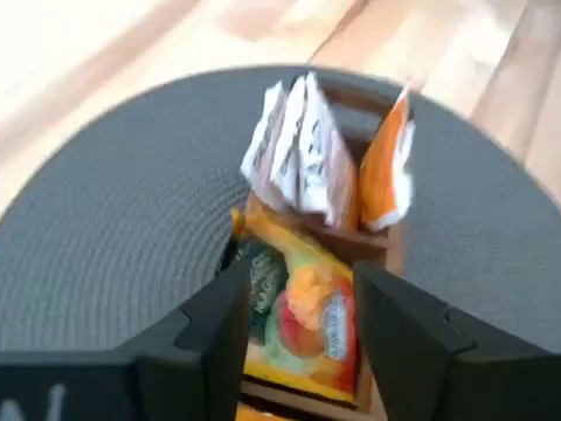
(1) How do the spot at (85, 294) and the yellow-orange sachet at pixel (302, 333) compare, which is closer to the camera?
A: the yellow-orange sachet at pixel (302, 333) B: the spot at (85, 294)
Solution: A
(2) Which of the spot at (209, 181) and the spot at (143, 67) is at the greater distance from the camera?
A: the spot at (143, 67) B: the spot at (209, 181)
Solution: A
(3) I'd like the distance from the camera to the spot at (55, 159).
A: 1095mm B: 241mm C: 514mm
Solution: B
